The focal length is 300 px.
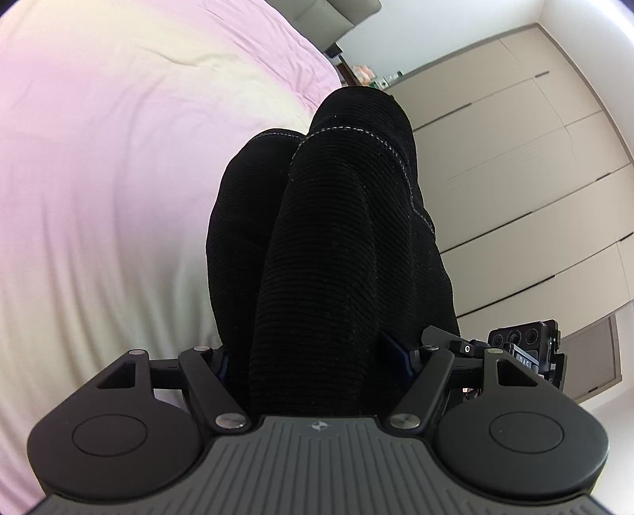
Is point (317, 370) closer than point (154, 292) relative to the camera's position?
Yes

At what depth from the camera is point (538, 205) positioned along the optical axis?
1.260m

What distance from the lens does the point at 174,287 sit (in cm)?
22.5

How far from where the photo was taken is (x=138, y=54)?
0.919 ft

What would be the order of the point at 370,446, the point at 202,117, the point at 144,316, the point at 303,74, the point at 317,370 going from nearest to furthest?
1. the point at 370,446
2. the point at 317,370
3. the point at 144,316
4. the point at 202,117
5. the point at 303,74

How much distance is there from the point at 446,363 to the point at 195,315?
20.6cm

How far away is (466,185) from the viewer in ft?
4.774

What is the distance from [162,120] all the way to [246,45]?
19.21 inches

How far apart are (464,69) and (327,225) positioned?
1.876m

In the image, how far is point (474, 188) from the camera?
143.8 centimetres

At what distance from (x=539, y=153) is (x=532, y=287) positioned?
748 millimetres

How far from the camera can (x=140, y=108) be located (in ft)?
0.875

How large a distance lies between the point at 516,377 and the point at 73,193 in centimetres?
29.3

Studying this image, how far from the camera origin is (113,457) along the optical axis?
1.56 inches

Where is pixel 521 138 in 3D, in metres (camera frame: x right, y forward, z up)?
(1.078, 1.236, 0.685)

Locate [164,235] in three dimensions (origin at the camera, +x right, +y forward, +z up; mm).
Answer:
(-141, 236, 26)

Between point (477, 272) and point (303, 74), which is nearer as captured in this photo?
point (303, 74)

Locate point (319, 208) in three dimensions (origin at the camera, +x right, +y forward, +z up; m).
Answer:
(-0.001, 0.107, 0.020)

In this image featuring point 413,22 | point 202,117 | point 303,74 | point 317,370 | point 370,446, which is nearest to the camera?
point 370,446

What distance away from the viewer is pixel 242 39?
0.575 metres

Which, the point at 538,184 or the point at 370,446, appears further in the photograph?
the point at 538,184

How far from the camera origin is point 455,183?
1483 millimetres

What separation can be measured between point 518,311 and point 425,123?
1201 millimetres
